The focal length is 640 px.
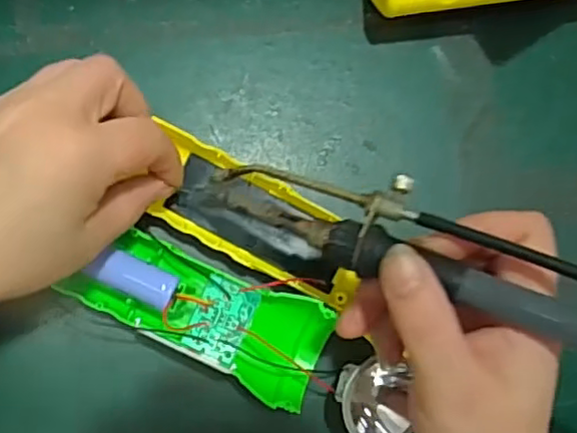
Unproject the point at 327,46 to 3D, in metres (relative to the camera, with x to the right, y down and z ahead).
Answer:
(0.019, -0.087, 0.342)

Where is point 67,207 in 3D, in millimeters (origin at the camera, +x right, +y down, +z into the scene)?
(-83, -3, 233)

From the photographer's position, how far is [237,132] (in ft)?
1.083

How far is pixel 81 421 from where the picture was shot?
297 mm

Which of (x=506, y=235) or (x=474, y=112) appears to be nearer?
(x=506, y=235)

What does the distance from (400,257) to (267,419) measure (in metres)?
0.126

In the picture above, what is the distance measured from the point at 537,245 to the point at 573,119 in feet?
0.469

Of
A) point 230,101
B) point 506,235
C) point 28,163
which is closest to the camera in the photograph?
point 28,163

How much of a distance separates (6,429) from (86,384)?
4.5 centimetres

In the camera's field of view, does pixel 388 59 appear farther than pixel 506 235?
Yes

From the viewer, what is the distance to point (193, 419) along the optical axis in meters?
0.310

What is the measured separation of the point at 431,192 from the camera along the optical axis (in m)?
0.337

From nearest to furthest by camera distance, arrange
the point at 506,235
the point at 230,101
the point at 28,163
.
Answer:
the point at 28,163 → the point at 506,235 → the point at 230,101

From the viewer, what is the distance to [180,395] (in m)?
0.310

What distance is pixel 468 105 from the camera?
35.0cm

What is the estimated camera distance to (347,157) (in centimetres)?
33.5

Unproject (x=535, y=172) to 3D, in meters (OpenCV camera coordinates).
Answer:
(0.128, -0.021, 0.348)

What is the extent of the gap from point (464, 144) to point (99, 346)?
0.703ft

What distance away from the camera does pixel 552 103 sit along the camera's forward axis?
0.358 metres

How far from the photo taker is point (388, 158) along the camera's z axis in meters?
0.338

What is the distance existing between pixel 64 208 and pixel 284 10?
171 millimetres

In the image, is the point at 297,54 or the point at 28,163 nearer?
the point at 28,163

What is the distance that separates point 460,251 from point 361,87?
4.88 inches
